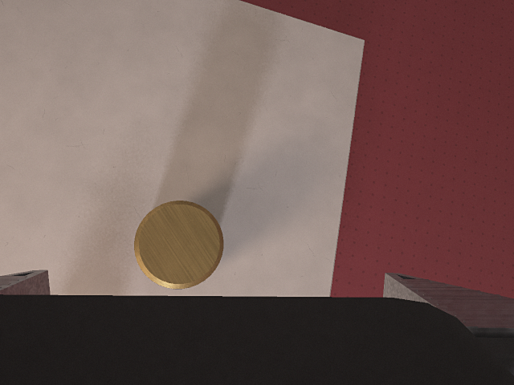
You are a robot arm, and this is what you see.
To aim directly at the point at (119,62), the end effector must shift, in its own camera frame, up.
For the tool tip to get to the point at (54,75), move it 21.0 cm to the left, 8.7 cm up and 35.6 cm forward.
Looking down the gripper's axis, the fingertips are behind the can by 20.8 cm.
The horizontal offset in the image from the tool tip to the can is 5.1 cm to the left.
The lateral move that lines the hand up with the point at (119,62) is 14.4 cm to the left.
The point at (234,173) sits 35.6 cm from the gripper's fingertips.
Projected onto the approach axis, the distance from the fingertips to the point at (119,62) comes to 37.9 cm.
